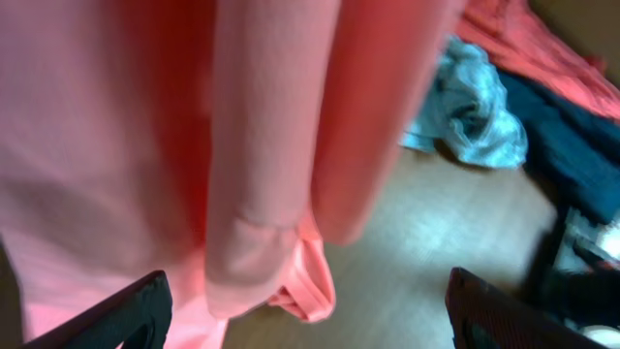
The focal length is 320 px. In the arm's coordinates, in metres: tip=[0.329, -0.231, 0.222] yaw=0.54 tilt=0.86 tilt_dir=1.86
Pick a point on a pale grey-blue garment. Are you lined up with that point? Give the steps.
Pale grey-blue garment: at (466, 117)
Spot straight below the gripper: (240, 292)
Gap right in the image ≈ 0.263 m
Gap up in the image ≈ 0.214 m
Image right, in the arm's axes = (cos(yaw), sin(yaw)) = (cos(0.54), sin(0.54)) = (0.858, 0.514)
Image up, in the arm's axes = (-sin(yaw), cos(yaw)) = (-0.514, 0.858)
Move = gap right * image right + gap up * image up = 0.263 * (0.858, 0.514) + 0.214 * (-0.514, 0.858) = (0.116, 0.319) m
New position = tip + move = (0.329, -0.231) + (0.116, 0.319) = (0.445, 0.088) m
Length of the move = sqrt(0.116^2 + 0.319^2) = 0.339 m
Lined up (within 0.02 m)? 0.339 >= 0.02, so no
